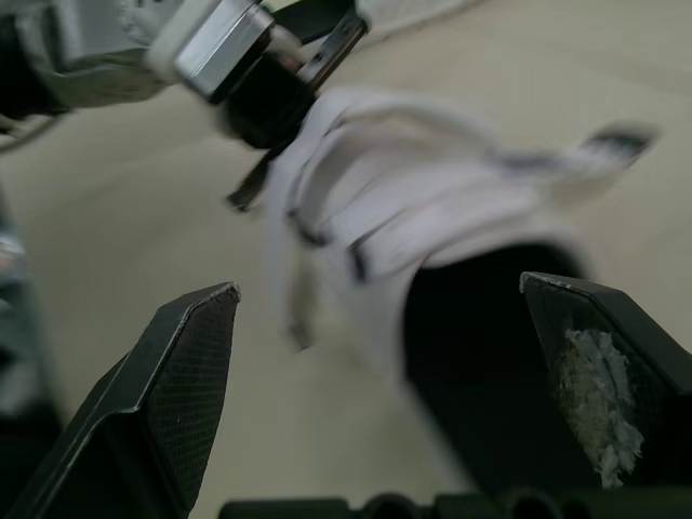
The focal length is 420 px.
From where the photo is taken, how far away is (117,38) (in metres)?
0.23

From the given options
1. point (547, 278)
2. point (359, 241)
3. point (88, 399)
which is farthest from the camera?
point (359, 241)

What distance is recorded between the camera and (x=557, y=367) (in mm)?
87

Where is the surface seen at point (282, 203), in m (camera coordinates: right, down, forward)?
(-0.025, -0.022, 0.163)

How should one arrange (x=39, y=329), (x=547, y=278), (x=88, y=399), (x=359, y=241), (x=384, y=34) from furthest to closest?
(x=384, y=34) → (x=39, y=329) → (x=359, y=241) → (x=547, y=278) → (x=88, y=399)

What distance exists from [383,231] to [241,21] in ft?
0.33

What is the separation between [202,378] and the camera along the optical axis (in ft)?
0.26

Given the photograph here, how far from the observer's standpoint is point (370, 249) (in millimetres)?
136

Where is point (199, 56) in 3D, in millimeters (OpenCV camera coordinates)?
(-56, -79, 161)

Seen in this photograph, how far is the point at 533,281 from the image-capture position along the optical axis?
0.325 feet

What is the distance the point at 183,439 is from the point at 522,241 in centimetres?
10.7

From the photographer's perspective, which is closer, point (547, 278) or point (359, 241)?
point (547, 278)

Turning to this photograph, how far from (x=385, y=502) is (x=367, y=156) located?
122 millimetres

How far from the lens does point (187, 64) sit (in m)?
0.16

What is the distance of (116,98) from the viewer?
26.4 centimetres

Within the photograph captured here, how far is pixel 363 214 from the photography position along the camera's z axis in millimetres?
144

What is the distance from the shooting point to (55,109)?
10.74 inches

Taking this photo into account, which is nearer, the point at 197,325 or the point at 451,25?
the point at 197,325

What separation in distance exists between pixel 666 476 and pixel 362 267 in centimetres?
9.2

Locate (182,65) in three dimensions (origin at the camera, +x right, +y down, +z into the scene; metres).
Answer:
(-0.063, -0.076, 0.162)

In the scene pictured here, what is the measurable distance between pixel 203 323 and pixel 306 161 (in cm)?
9.0

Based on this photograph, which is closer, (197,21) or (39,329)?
(197,21)

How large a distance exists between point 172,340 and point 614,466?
0.251ft
